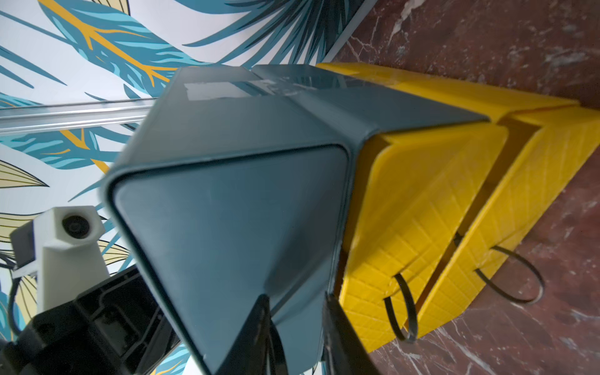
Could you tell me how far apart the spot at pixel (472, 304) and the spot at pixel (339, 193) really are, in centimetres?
It's about 21.6 cm.
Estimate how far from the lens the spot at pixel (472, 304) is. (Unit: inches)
The camera is 7.8 in from the spot at pixel (472, 304).
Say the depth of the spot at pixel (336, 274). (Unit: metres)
It's 0.108 m away.
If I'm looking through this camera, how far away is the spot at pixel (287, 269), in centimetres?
I'd say 9.3 cm.
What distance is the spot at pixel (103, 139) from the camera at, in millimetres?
It's roughly 436 mm from the lens.
